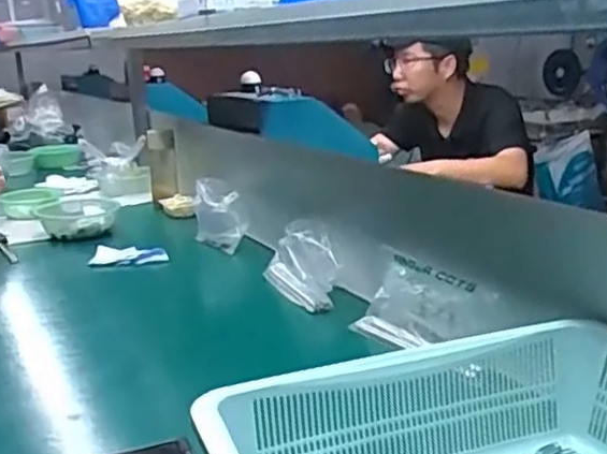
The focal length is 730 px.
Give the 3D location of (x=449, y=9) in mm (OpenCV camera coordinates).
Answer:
(132, -198, 677)

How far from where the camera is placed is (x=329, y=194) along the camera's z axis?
148.5 cm

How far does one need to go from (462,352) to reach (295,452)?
0.189 metres

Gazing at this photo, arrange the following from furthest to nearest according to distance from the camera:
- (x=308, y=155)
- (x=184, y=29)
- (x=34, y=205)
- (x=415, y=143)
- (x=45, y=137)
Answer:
(x=45, y=137)
(x=415, y=143)
(x=34, y=205)
(x=308, y=155)
(x=184, y=29)

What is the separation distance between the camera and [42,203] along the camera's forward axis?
173.9 cm

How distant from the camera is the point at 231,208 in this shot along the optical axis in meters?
1.442

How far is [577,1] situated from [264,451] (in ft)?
1.436

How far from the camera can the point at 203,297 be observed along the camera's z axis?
1.383 m

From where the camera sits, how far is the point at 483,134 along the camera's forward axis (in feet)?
6.604

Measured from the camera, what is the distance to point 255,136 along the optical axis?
1499 mm

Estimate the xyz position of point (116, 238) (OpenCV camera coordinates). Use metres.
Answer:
(-0.389, 0.024, 1.507)

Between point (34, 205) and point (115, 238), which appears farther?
point (34, 205)

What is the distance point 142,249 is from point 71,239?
0.841 feet

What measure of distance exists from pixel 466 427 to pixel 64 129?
239.7cm

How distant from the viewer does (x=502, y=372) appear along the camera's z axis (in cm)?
71.5

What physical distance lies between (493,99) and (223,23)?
0.990 m

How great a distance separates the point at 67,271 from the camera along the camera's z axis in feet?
4.740

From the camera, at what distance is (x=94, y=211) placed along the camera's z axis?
165.8 cm

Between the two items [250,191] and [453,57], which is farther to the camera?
[453,57]

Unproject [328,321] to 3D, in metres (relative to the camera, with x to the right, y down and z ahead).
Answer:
(0.037, 0.144, 1.112)

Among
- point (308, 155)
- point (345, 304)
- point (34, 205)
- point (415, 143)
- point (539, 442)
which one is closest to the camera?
point (539, 442)

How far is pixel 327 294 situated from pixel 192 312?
0.348 metres

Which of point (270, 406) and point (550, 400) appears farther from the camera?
point (550, 400)
